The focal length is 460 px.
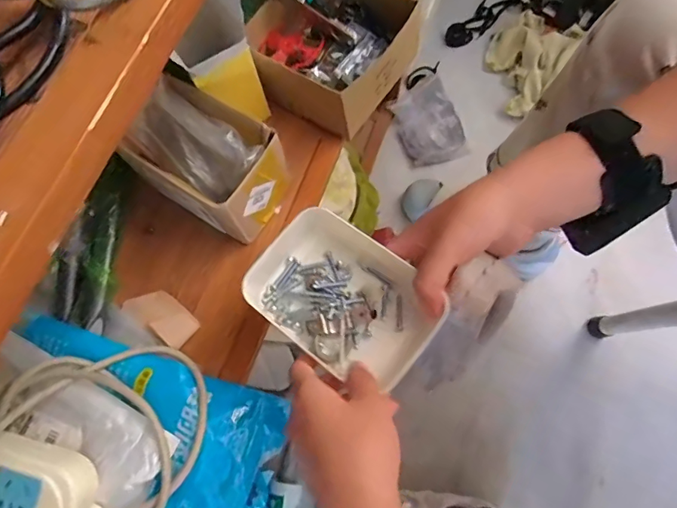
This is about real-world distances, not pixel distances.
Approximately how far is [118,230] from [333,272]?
23.0 cm

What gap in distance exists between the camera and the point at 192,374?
39.6 cm

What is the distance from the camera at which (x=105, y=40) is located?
0.145 m

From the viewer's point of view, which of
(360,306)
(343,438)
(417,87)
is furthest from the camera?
(417,87)

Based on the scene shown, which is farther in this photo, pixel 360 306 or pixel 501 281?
pixel 360 306

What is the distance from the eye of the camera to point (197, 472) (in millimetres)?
368

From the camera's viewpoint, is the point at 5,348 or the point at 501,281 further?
the point at 5,348

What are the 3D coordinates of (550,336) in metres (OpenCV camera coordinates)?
(0.345, 0.134, 0.740)

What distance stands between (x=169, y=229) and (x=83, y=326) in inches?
4.64

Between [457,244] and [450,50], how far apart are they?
72.9 centimetres

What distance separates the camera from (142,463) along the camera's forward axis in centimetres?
34.3

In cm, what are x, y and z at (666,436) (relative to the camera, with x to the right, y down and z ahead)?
(47.6, 26.5, 66.1)

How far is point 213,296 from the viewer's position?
17.21 inches

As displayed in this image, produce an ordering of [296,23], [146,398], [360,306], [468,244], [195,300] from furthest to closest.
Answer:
[296,23] → [195,300] → [146,398] → [360,306] → [468,244]

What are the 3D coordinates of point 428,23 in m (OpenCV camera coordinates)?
(0.169, -0.431, 0.852)

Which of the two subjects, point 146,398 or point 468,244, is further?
point 146,398

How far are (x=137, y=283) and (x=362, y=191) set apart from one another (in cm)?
39.4

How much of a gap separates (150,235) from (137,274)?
41mm

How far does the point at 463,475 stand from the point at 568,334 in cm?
28.0

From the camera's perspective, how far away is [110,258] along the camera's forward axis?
437mm

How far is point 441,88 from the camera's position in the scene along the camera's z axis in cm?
85.7

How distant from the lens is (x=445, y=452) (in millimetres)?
717

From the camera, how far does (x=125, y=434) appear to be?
35.2cm
